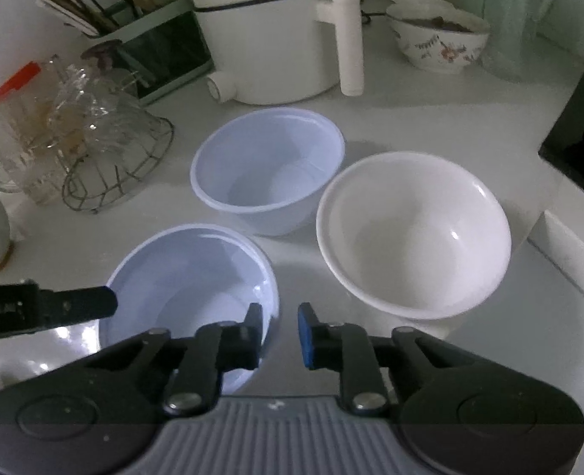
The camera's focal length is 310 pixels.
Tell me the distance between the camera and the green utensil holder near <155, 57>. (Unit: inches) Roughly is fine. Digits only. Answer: 15
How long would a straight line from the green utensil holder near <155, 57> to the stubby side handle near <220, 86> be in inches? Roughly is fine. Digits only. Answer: 6
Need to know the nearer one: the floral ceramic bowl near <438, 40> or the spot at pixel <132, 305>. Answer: spot at pixel <132, 305>
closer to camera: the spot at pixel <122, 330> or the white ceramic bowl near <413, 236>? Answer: spot at pixel <122, 330>
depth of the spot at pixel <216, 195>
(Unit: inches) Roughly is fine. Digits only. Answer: 10
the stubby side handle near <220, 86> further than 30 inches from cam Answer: No.
